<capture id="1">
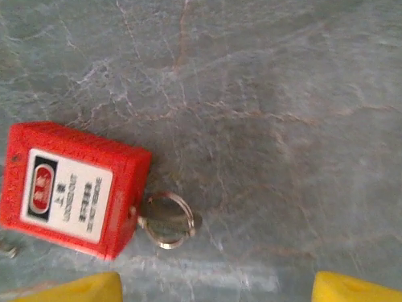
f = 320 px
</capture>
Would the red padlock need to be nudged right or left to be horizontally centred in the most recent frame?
right
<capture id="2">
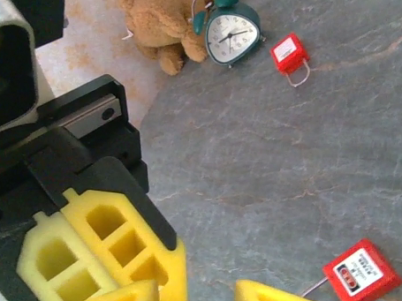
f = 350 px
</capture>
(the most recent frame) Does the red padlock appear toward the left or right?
right
